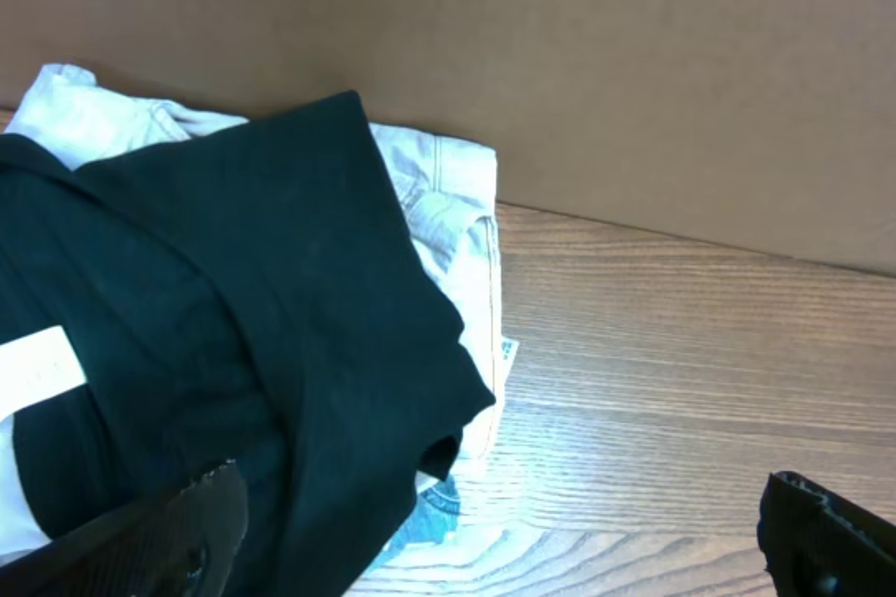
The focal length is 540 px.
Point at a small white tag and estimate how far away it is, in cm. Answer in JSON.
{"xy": [30, 370], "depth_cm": 21.3}
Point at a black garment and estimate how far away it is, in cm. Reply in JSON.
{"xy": [211, 254], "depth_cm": 23.6}
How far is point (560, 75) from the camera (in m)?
0.289
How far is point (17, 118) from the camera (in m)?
0.267
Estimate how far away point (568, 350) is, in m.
0.433
